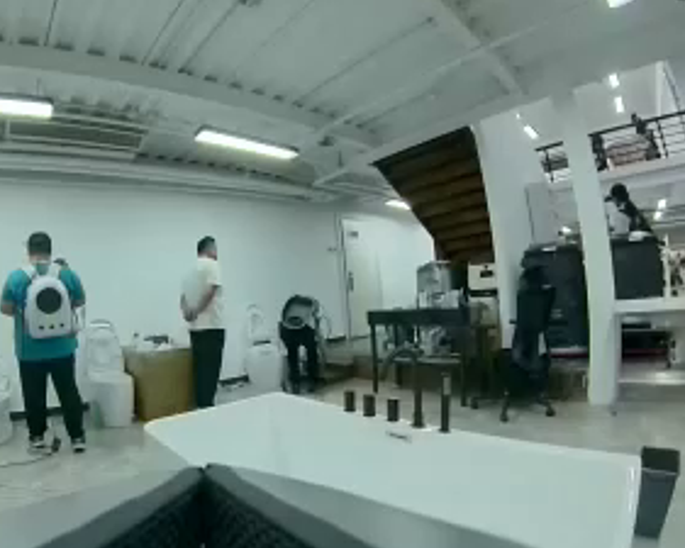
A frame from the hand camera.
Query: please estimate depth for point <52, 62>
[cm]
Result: 182.2 centimeters
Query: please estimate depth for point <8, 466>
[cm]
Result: 166.8 centimeters
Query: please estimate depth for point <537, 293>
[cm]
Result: 294.3 centimeters
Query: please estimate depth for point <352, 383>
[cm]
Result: 456.8 centimeters
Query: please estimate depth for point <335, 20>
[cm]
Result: 246.8 centimeters
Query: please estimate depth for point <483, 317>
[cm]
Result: 396.6 centimeters
